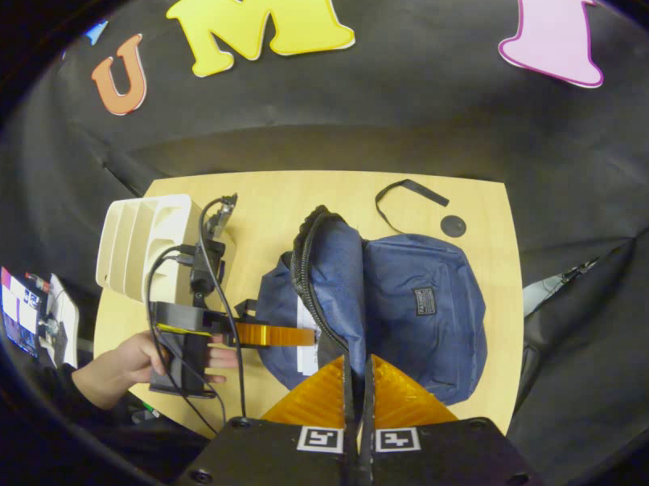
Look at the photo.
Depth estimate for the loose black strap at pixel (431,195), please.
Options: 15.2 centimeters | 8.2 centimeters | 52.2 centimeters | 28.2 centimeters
52.2 centimeters

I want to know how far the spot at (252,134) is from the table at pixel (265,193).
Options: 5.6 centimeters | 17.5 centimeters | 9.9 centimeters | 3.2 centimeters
17.5 centimeters

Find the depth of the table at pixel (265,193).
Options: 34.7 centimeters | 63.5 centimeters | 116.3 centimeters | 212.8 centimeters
63.5 centimeters

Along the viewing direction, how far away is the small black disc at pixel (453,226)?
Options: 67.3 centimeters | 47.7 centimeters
47.7 centimeters

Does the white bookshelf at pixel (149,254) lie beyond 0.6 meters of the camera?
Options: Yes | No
No

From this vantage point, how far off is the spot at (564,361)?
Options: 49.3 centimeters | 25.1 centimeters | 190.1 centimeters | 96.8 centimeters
49.3 centimeters

